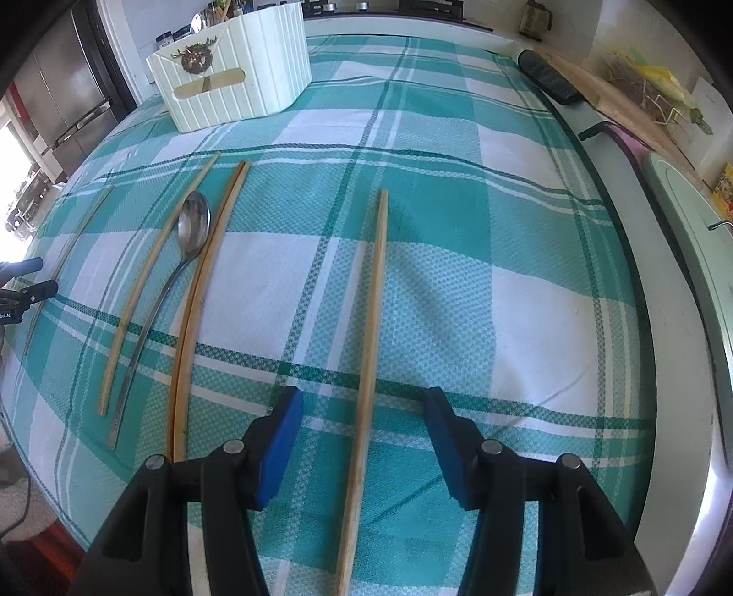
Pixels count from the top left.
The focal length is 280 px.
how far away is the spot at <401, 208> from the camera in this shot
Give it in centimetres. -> approximately 16.6cm
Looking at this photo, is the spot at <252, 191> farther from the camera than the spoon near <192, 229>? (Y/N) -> Y
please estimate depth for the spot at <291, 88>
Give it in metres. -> approximately 0.221m
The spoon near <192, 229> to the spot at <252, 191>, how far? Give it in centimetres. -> approximately 5.5cm
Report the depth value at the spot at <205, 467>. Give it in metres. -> approximately 0.063m
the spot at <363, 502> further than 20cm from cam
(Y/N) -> N
